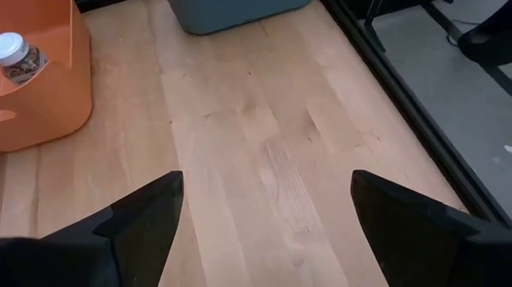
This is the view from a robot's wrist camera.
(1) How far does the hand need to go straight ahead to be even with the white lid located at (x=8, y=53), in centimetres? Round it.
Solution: 24 cm.
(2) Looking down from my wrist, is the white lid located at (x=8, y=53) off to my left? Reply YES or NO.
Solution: YES.
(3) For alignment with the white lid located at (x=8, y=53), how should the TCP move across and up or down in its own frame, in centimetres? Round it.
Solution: 29 cm to the left and 3 cm up.
